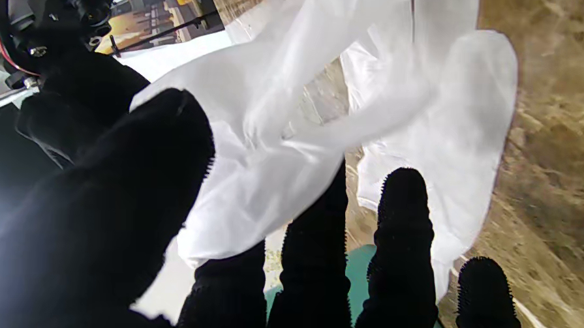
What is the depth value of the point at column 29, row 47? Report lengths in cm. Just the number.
22
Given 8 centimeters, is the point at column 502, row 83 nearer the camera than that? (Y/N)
N.
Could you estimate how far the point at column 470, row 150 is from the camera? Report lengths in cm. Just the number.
15
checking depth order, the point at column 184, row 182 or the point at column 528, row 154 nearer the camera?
point at column 184, row 182
